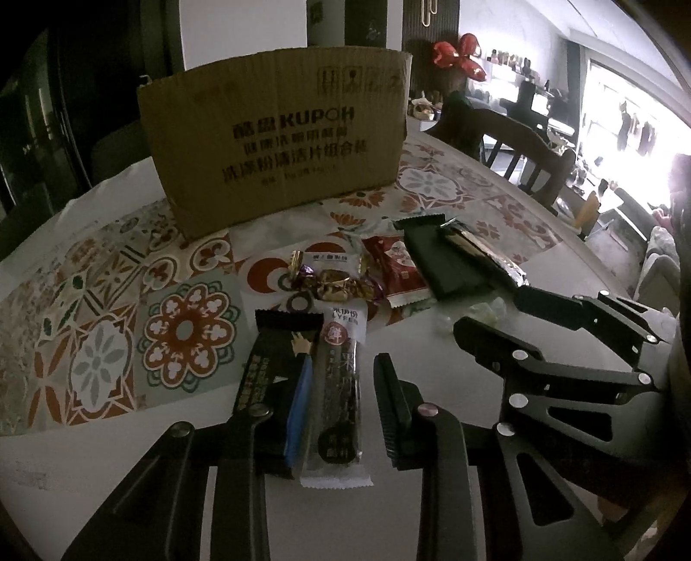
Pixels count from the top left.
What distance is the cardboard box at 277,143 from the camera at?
It's roughly 18.6 centimetres from the lens.

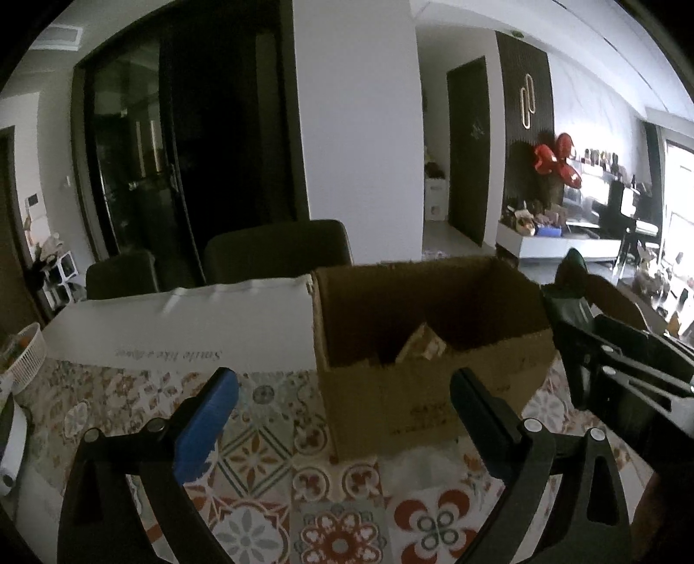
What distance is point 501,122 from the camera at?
It's roughly 171.3 centimetres from the lens.

